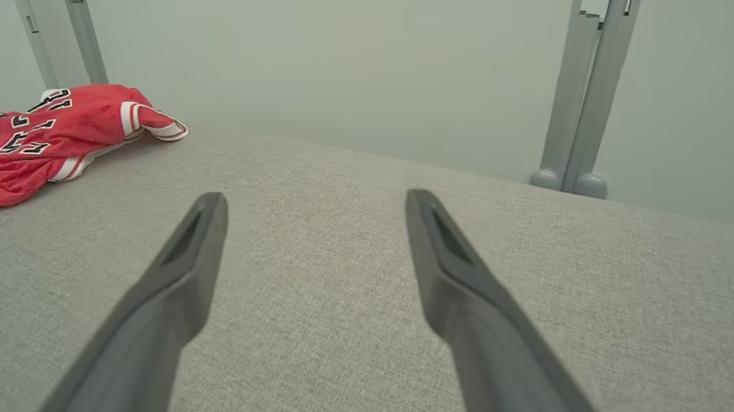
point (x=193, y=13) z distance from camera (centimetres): 73
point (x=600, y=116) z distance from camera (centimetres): 61
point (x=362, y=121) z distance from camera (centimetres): 73
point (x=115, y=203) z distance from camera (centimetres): 36
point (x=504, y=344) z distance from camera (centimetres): 8
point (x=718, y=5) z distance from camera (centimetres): 51
